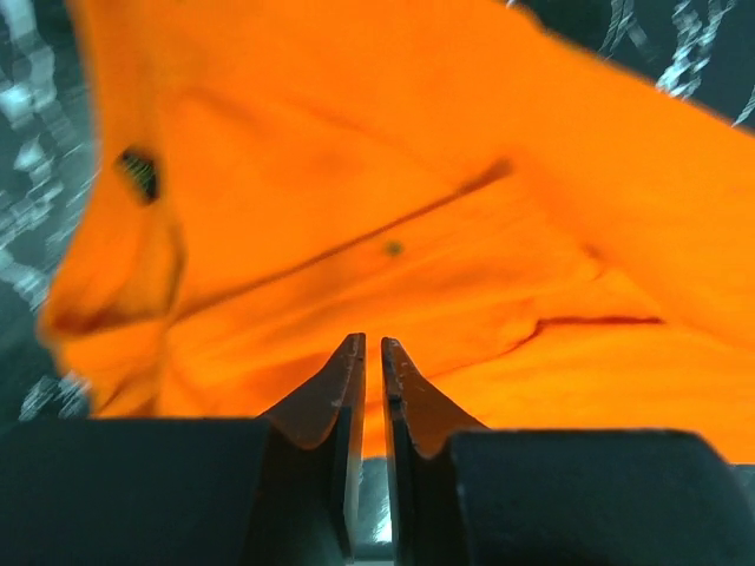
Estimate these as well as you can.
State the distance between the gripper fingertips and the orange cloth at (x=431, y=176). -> approx. 8.4 cm
